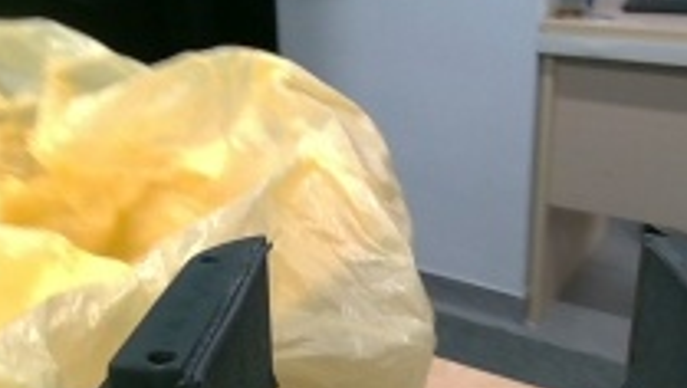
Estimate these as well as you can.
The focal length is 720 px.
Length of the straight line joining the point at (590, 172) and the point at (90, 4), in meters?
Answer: 1.114 meters
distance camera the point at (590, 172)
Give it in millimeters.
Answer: 1536 millimeters
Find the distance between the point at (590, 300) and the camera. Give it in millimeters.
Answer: 1784 millimeters
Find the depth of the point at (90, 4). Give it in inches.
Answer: 60.8 inches
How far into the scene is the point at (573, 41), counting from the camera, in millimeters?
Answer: 1440 millimeters
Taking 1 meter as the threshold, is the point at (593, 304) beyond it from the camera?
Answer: yes
